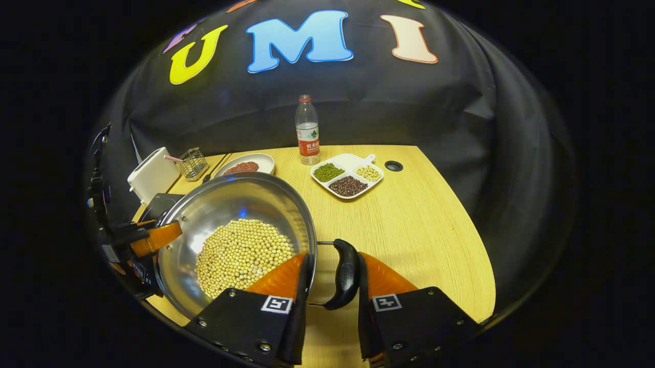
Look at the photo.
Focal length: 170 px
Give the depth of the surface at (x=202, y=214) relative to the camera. Looks like 0.219 m.
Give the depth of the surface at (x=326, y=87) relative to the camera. Looks like 0.431 m.
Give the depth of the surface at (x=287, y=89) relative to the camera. Looks like 0.434 m.
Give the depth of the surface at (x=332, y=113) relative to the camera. Looks like 0.493 m.
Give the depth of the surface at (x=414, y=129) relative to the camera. Looks like 0.501 m.
